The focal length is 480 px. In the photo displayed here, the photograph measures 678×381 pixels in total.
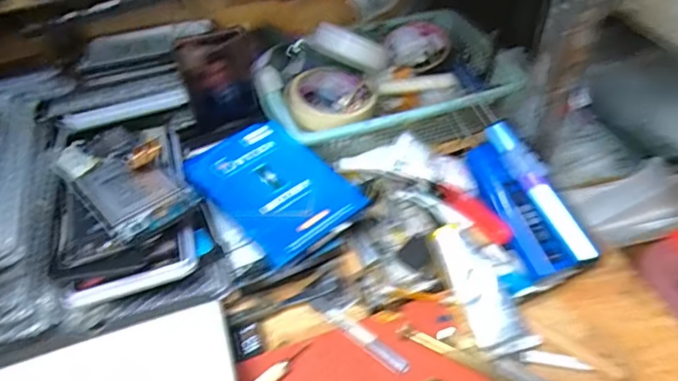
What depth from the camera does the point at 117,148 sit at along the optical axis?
1.469 feet

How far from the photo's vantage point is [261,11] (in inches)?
20.71

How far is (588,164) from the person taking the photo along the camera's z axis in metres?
0.654

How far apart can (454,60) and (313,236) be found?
32.1cm

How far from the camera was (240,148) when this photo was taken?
45.5 cm

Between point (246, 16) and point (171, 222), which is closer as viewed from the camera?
point (171, 222)

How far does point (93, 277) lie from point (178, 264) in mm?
63

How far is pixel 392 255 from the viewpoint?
45.1 centimetres

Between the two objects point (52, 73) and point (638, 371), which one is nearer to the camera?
point (638, 371)

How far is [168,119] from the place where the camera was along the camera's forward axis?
49.5 centimetres

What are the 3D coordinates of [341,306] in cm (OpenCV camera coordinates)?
(0.2, 10.1, 42.1)

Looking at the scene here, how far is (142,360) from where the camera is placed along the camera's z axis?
0.524 metres

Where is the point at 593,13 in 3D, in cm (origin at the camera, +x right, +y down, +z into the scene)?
(19.5, -13.6, 36.8)

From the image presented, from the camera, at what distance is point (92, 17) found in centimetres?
44.2

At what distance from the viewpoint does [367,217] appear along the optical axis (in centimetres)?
47.2

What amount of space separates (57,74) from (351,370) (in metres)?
0.375

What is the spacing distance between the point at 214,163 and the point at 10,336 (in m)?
0.204

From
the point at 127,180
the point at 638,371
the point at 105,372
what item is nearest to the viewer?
the point at 638,371

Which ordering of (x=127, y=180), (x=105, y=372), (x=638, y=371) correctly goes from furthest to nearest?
(x=105, y=372), (x=127, y=180), (x=638, y=371)

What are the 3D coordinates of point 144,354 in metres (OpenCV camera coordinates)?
(-0.213, 0.179, 0.524)

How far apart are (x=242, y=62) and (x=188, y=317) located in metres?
0.294

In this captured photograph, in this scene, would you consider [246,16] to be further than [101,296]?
Yes

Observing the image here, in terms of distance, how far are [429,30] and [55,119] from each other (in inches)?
16.98
